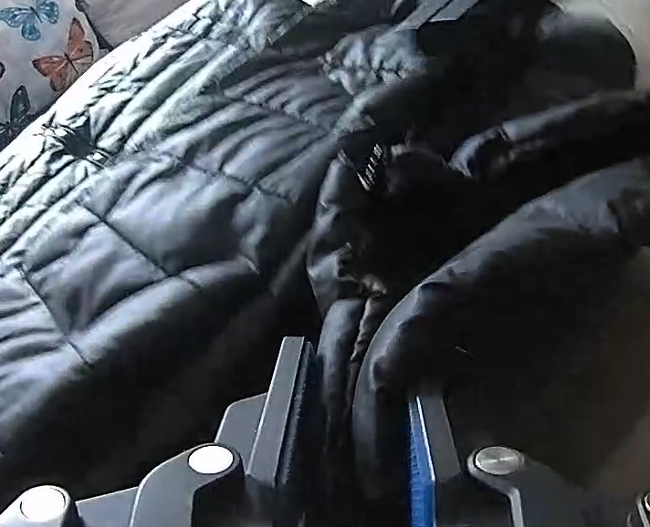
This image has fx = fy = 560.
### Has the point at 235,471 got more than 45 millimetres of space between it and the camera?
Yes

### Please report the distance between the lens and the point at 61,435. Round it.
Approx. 18 centimetres

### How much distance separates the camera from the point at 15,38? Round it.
Approx. 144 centimetres

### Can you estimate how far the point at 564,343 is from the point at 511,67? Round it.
Approx. 13 centimetres

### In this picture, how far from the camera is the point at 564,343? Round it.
Approx. 20 centimetres

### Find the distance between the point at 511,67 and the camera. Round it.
Approx. 24 centimetres

